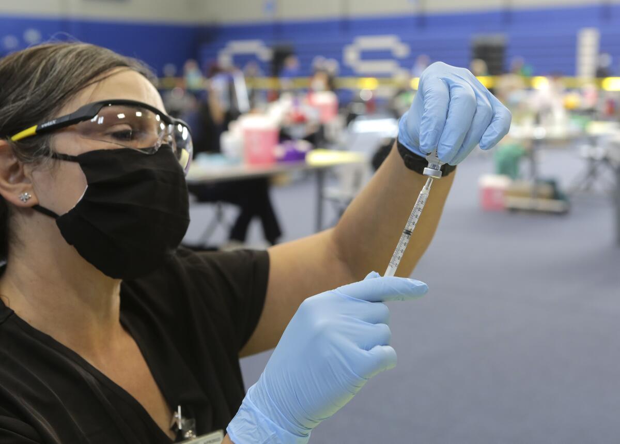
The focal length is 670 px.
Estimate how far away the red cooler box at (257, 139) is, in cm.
436.3
